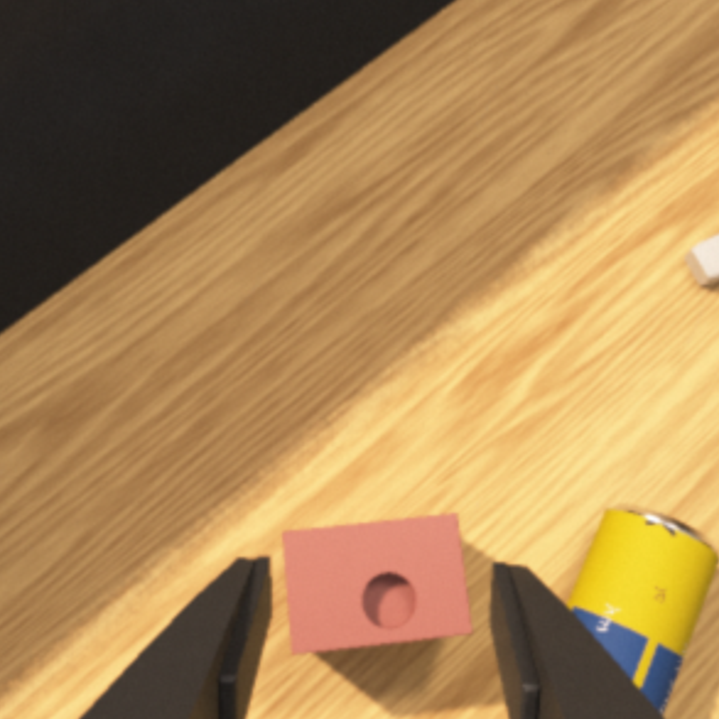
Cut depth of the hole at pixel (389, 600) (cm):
1.1 centimetres
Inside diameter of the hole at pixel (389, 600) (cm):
2.2 centimetres
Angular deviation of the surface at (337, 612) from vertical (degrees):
90 degrees
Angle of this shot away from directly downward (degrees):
14 degrees
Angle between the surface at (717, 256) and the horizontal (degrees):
2 degrees
